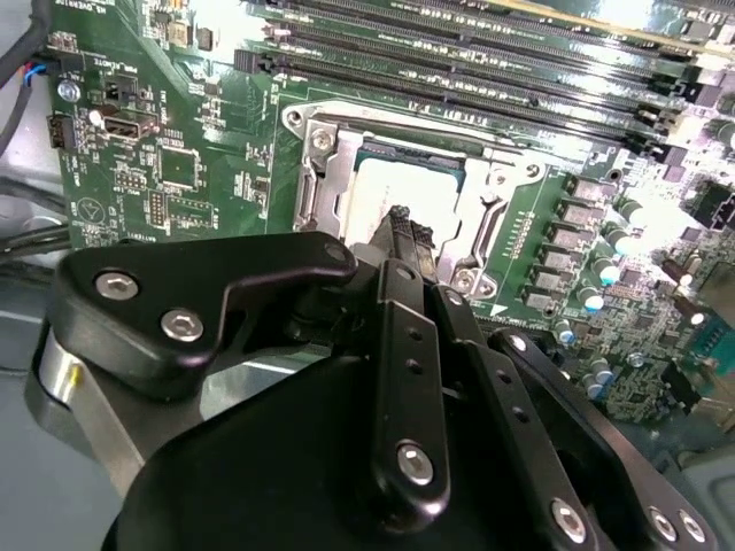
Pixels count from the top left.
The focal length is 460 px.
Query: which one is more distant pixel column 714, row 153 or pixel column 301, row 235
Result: Farther: pixel column 714, row 153
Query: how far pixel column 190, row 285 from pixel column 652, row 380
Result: Best guess: 23.1 centimeters.
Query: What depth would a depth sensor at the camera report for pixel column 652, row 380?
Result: About 22.4 centimeters from the camera.
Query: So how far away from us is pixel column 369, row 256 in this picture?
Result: 13.1 centimeters.
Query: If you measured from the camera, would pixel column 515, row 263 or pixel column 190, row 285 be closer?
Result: Pixel column 190, row 285.
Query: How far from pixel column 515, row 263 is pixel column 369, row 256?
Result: 9.2 centimeters or so.
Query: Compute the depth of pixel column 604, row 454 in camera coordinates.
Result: Looks like 8.9 centimeters.
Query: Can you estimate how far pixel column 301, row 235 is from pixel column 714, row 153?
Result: Close to 16.2 centimeters.
